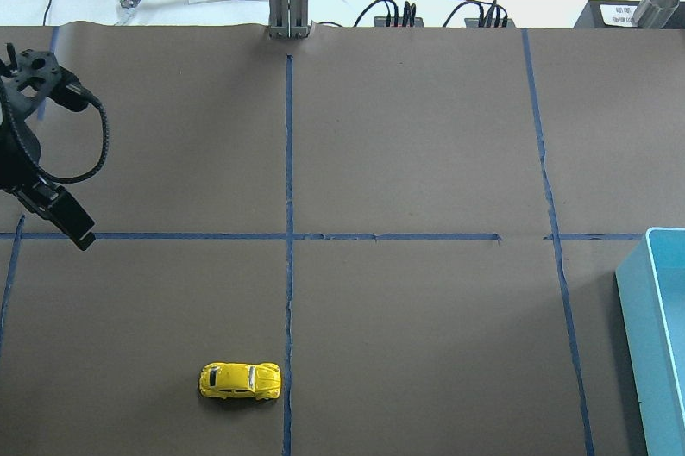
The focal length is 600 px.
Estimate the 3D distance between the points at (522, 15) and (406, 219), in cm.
60.1
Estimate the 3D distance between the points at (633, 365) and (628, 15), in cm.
68.1
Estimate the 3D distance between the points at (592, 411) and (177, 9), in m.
1.040
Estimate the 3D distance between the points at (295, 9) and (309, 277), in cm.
45.0
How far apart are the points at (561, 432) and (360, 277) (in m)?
0.342
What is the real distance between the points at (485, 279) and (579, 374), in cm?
18.1
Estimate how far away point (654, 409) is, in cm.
77.8
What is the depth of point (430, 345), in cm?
84.2
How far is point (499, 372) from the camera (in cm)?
82.6
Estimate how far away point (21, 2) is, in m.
1.201
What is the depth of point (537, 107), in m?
0.983
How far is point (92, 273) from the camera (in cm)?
87.3
